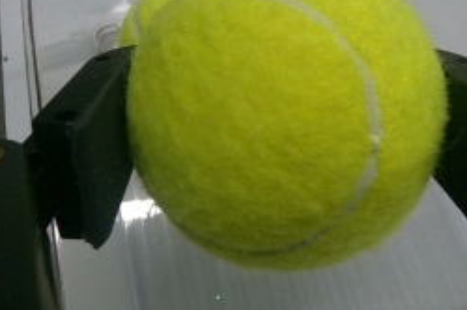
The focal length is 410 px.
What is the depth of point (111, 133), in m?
0.09
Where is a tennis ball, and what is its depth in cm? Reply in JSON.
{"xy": [286, 90], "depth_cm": 7.2}
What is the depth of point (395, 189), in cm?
7.8
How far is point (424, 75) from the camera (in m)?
0.08
